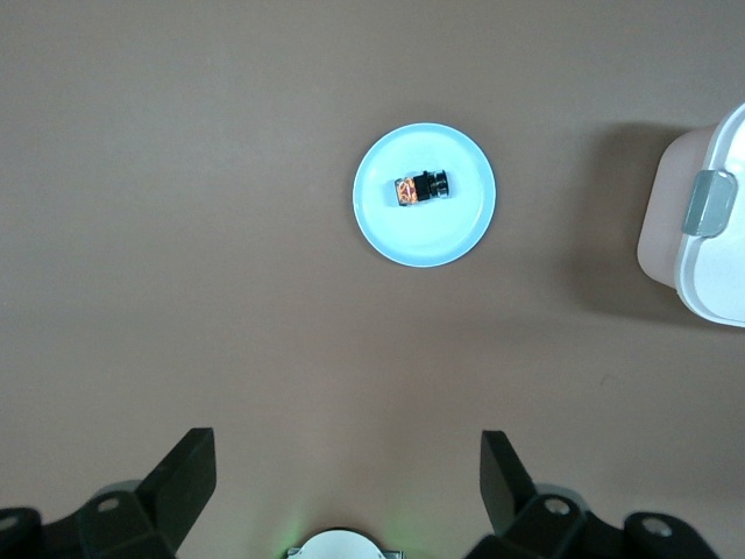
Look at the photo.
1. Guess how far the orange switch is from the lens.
about 57.7 cm
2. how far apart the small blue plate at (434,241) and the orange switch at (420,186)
about 7.9 cm
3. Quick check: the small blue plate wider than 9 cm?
yes
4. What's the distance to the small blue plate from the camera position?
about 61.5 cm
